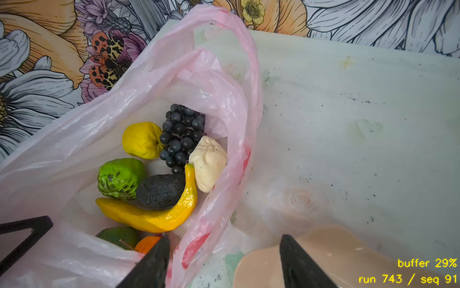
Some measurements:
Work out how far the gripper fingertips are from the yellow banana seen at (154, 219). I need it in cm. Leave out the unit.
19.5
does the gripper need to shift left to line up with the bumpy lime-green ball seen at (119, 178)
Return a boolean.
True
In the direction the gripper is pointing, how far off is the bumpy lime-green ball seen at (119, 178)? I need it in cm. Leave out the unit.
15.2
